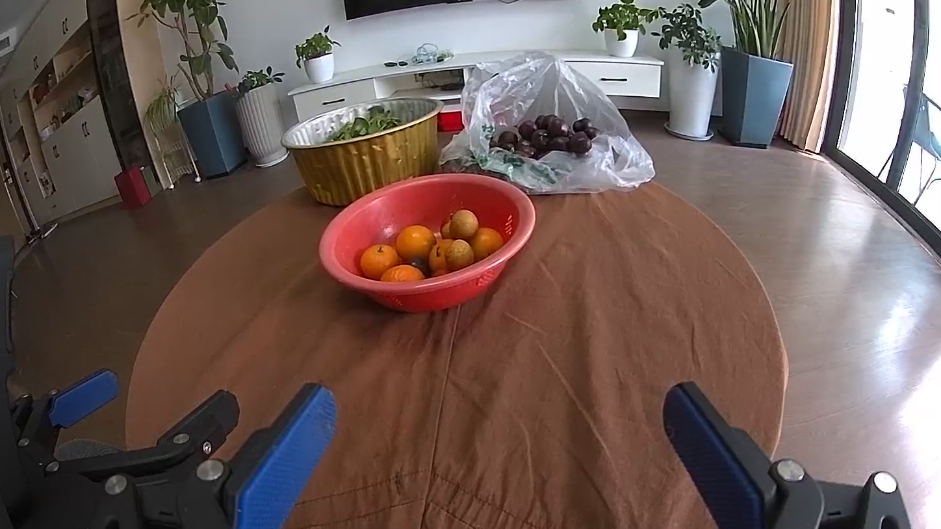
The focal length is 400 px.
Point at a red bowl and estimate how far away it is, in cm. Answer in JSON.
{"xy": [426, 201], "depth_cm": 42.5}
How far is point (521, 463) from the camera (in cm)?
22.5
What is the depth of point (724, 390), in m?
0.249
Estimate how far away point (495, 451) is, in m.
0.232
